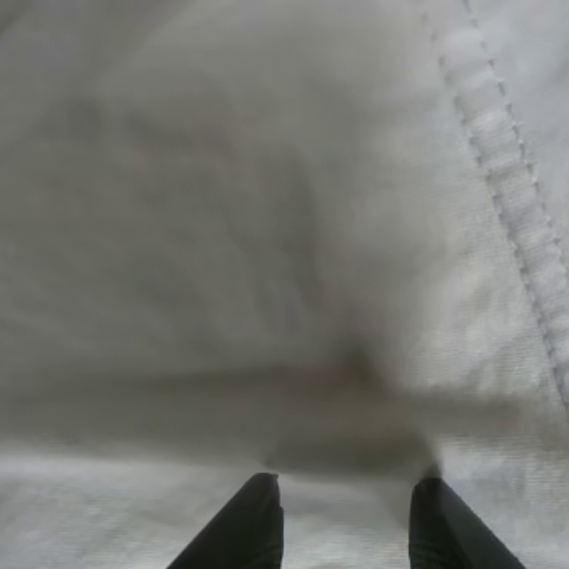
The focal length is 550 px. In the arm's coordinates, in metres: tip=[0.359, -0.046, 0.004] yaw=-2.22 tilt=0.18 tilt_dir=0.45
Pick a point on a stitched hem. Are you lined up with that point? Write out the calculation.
Stitched hem: pixel (536, 254)
Going straight down, the gripper lands at: (353, 464)
Error right in the picture ≈ 0.029 m
Error up in the picture ≈ 0.043 m
Picture right, in the arm's axes = (cos(yaw), sin(yaw)) = (cos(-2.22), sin(-2.22)) = (-0.605, -0.797)
Picture up, in the arm's axes = (-sin(yaw), cos(yaw)) = (0.797, -0.605)
Move = error right · picture right + error up · picture up = 0.029 · (-0.605, -0.797) + 0.043 · (0.797, -0.605) = (0.017, -0.049) m
Goal = tip + move = (0.359, -0.046) + (0.017, -0.049) = (0.376, -0.095) m
Distance to move = √(0.017² + (-0.049)²) = 0.052 m
Lined up (within 0.02 m)? 0.052 ≥ 0.02, so no
